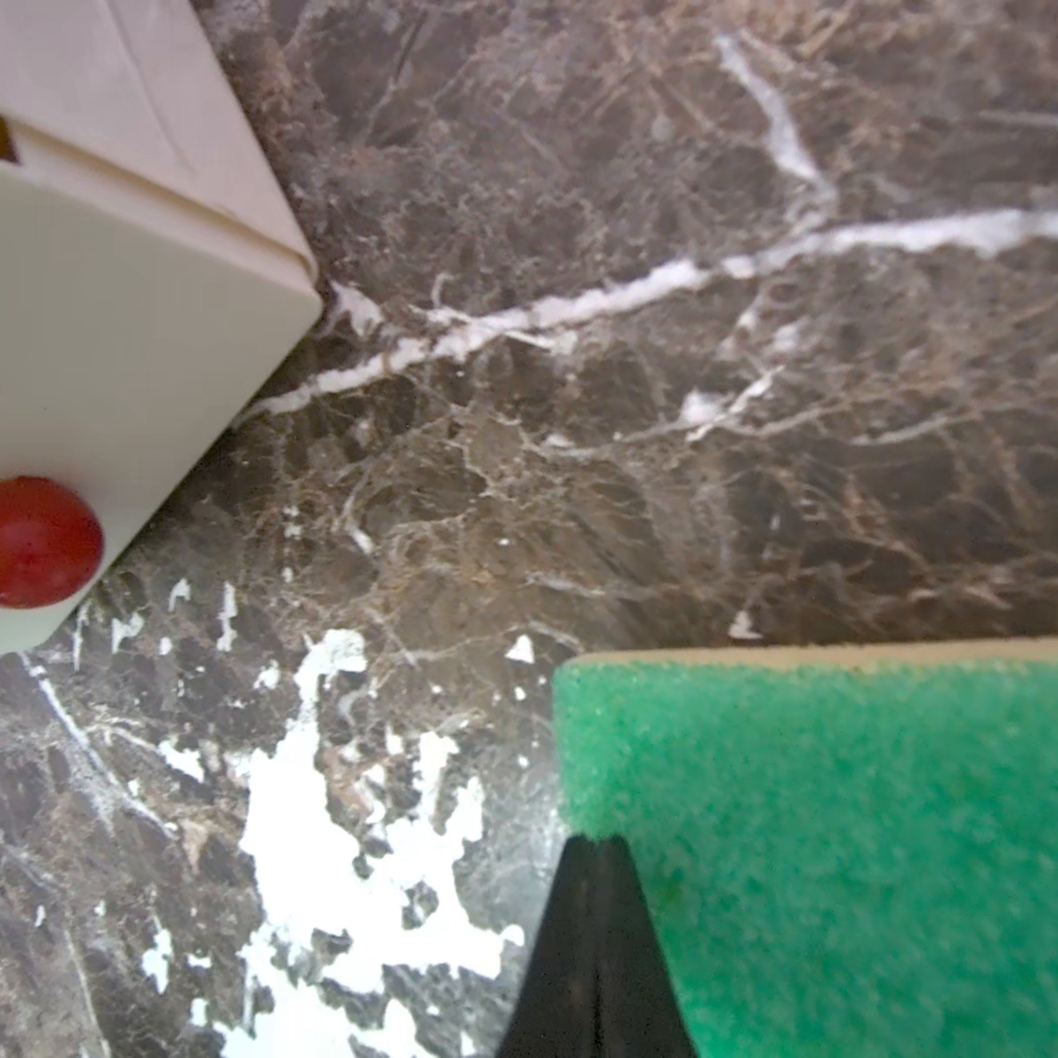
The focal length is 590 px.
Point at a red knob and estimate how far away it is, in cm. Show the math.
Location: (24, 534)
Endpoints: (22, 477), (22, 607)
Apparent span = 607 - 477 = 130 px
Physical span ≈ 3.0 cm
Depth = focal length × physical span / apparent span = 590 × 3.0 / 130 = 13.6 cm
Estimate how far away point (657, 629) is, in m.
0.120
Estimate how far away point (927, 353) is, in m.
0.099
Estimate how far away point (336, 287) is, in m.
0.158
